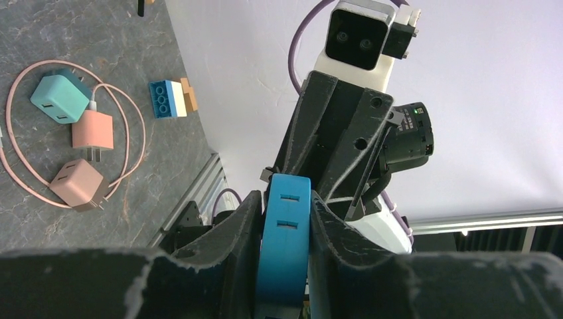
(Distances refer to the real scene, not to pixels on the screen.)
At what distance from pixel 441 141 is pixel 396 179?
0.471 ft

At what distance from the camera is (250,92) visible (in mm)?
690

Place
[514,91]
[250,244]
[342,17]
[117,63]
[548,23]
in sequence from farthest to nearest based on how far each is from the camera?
1. [514,91]
2. [548,23]
3. [117,63]
4. [342,17]
5. [250,244]

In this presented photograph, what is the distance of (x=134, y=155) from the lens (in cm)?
43.6

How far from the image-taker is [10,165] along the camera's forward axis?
10.32 inches

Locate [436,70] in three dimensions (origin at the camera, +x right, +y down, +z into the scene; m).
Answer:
(0.330, -0.196, 0.625)

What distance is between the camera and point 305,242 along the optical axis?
0.324 feet

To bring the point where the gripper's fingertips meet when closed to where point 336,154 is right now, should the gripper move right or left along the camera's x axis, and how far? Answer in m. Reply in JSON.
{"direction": "right", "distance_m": 0.034}

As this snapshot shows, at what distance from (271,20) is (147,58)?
27.2cm

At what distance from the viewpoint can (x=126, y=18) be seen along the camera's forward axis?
1.491ft

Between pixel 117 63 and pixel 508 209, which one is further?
pixel 508 209

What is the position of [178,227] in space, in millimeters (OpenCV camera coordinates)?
(-195, 121, 517)

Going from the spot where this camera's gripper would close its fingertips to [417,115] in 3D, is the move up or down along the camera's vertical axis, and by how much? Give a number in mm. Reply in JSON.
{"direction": "up", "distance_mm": 61}

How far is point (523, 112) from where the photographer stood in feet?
2.132

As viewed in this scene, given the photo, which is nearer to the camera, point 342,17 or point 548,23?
point 342,17

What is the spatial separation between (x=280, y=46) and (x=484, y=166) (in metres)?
0.585

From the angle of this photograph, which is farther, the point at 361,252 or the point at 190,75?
the point at 190,75

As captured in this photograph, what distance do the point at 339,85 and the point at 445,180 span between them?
665mm

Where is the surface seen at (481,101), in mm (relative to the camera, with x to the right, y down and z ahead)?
(443, -134, 646)

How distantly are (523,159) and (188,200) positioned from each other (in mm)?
798

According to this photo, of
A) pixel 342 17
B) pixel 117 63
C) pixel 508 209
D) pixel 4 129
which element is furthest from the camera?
pixel 508 209

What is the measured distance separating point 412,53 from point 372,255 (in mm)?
649

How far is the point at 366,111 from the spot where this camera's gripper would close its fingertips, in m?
0.089

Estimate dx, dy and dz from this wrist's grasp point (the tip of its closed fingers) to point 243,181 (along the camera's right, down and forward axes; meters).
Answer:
(-0.117, 0.041, 0.661)

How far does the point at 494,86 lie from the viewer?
24.75 inches

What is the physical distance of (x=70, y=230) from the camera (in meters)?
0.315

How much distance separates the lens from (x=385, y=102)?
19.5 centimetres
